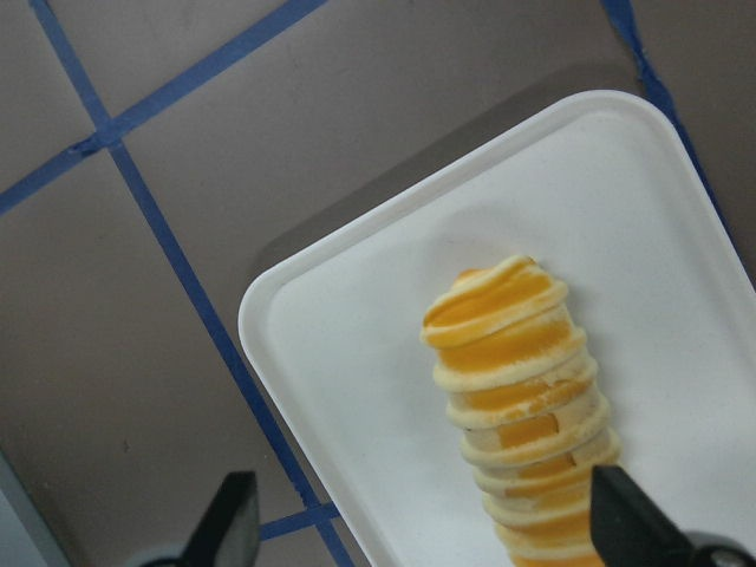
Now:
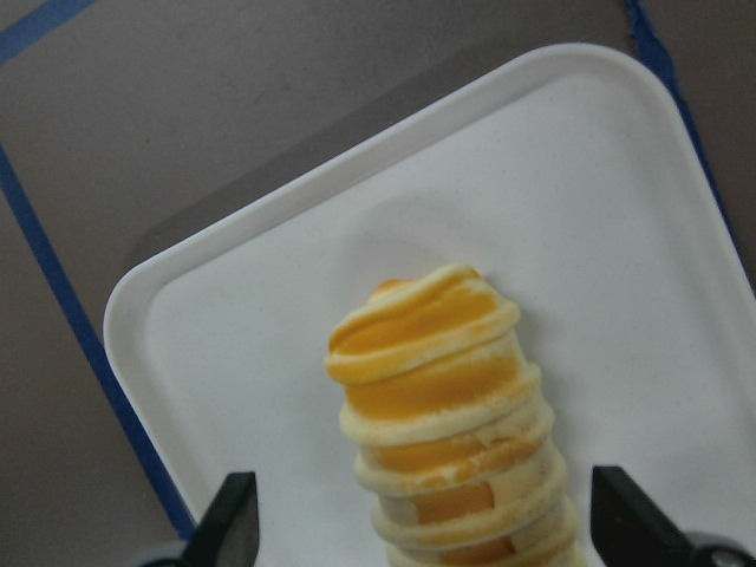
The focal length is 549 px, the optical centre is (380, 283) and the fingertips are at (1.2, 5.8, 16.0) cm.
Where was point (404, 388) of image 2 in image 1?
[487, 347]
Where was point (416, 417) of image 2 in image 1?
[498, 367]
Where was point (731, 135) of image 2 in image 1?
[718, 148]
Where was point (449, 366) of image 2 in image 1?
[520, 329]
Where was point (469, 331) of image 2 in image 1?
[533, 303]
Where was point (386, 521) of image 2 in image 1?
[474, 451]
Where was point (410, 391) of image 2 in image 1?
[491, 349]
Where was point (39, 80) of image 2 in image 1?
[177, 132]
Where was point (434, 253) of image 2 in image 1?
[497, 248]
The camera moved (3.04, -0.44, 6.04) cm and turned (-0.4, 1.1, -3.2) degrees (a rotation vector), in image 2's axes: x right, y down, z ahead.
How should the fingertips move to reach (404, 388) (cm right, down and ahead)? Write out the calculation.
In image 1: (487, 347)
Lens distortion: small
Without the rotation = (487, 347) rotated by (0.4, -1.1, 3.2) degrees = (472, 348)
Parallax in x = 472 - 404 = 68 px
Pixels from centre = 472 - 380 = 92 px
Depth = (focal length * move right - pixels from centre * move ahead) / parallax = (549 * 3.04 - 92 * 6.04) / 68 = (1668.96 - 555.68) / 68 = 1113.28 / 68 = 16.4 cm
Right of the camera = (x - centre x) * depth / focal length = (404 - 380) * 16.4 / 549 = 0.7 cm
Down from the camera = (y - centre y) * depth / focal length = (388 - 283) * 16.4 / 549 = 3.1 cm
From the fingertips = (right, down, depth) - fingertips = (0.7, 3.1, 16.4) - (1.2, 5.8, 16.0) = (-0.5, -2.7, 0.4) cm
Between the fingers? no
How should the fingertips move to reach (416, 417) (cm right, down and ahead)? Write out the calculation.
In image 1: (498, 367)
Lens distortion: small
Without the rotation = (498, 367) rotated by (0.4, -1.1, 3.2) degrees = (482, 369)
Parallax in x = 482 - 416 = 66 px
Pixels from centre = 482 - 380 = 102 px
Depth = (focal length * move right - pixels from centre * move ahead) / parallax = (549 * 3.04 - 102 * 6.04) / 66 = (1668.96 - 616.08) / 66 = 1052.88 / 66 = 16.0 cm
Right of the camera = (x - centre x) * depth / focal length = (416 - 380) * 16.0 / 549 = 1.0 cm
Down from the camera = (y - centre y) * depth / focal length = (417 - 283) * 16.0 / 549 = 3.9 cm
From the fingertips = (right, down, depth) - fingertips = (1.0, 3.9, 16.0) - (1.2, 5.8, 16.0) = (-0.2, -1.9, 0.0) cm
Between the fingers? no
